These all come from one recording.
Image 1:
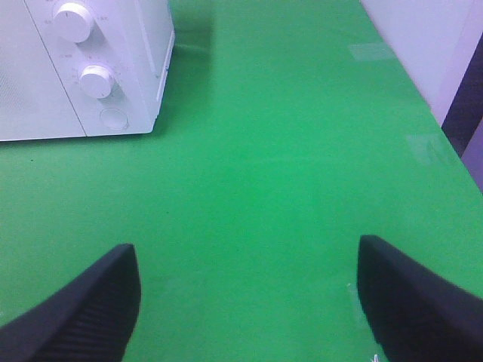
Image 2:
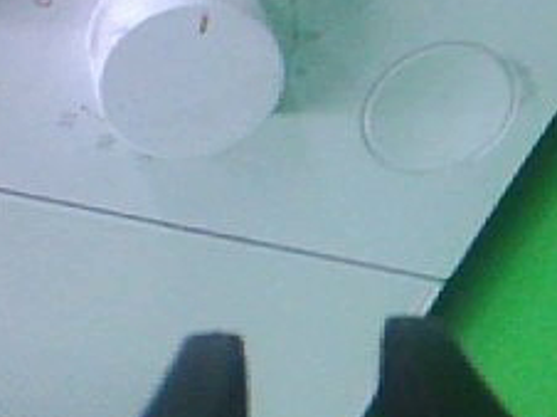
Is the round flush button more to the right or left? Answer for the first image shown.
left

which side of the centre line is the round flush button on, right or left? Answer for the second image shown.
right

